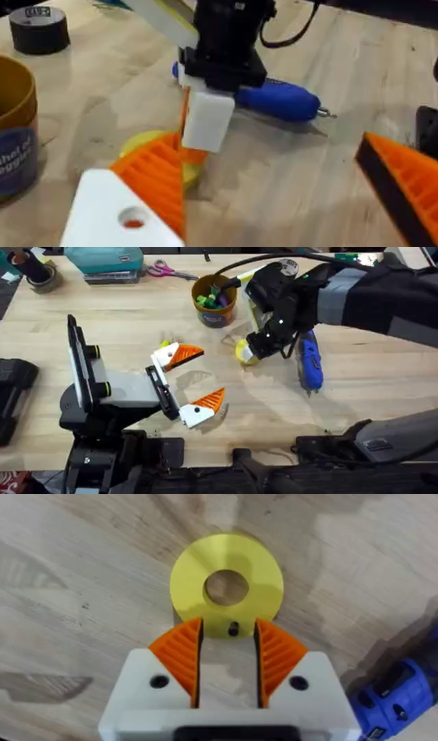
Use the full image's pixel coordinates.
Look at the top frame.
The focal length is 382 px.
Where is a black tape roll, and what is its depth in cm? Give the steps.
Position in the image: (38, 29)
Endpoints: (12, 34), (67, 26)
Apparent size = √((67 - 12)² + (34 - 26)²) = 56 px
Actual size ≈ 8.2 cm
Distance = focal length × actual size / apparent size = 382 × 8.2 / 56 = 55.9 cm
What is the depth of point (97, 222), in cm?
13.0
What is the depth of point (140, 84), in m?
0.55
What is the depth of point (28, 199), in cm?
36.0
